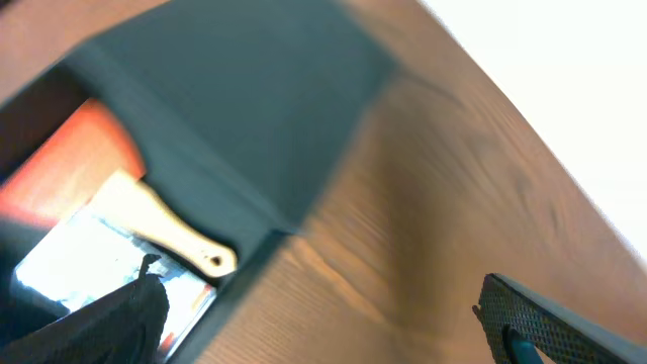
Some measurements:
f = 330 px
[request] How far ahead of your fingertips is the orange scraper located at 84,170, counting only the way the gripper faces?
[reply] about 7.1 in
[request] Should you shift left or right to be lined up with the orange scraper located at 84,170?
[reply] left
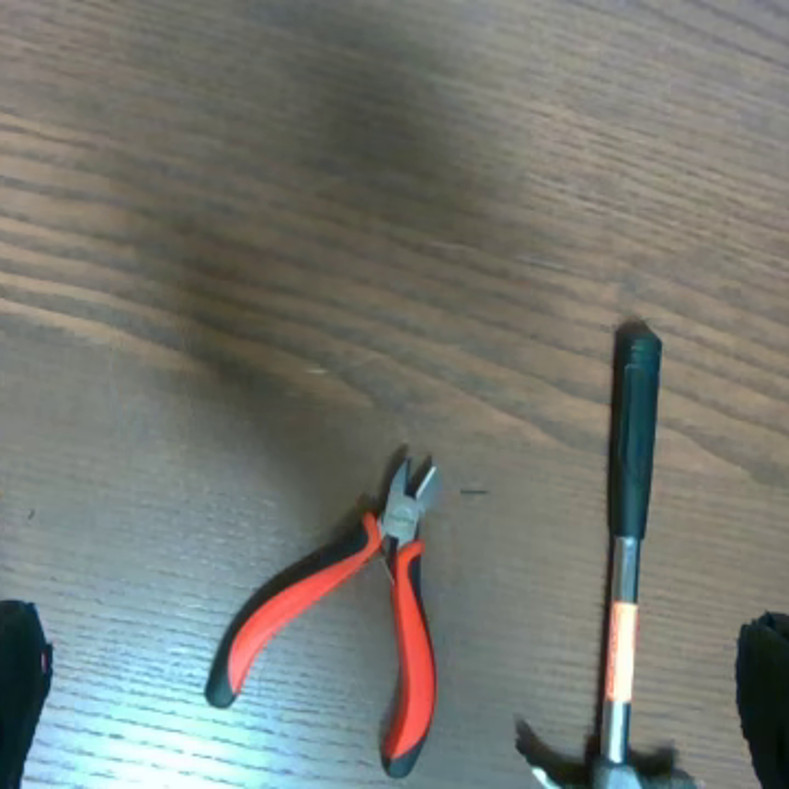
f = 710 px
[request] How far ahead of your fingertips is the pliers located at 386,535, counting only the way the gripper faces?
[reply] about 5.5 in
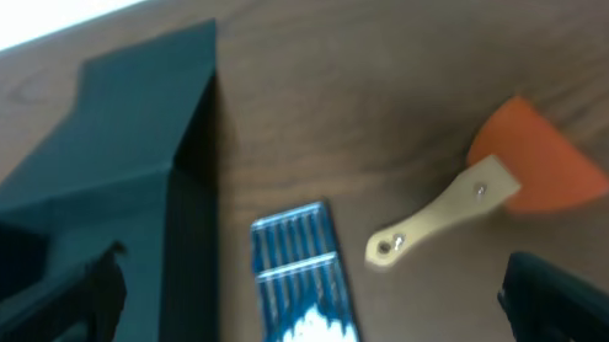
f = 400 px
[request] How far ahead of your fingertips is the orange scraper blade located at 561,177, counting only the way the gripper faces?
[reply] about 7.6 in
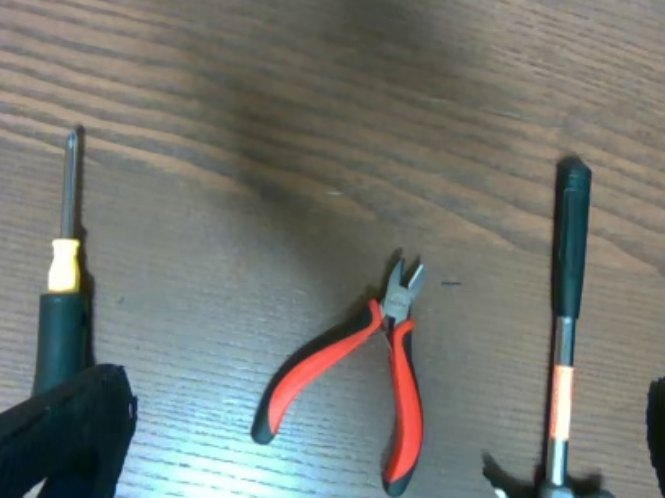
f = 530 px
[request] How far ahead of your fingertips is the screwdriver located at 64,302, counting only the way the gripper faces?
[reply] about 4.5 in
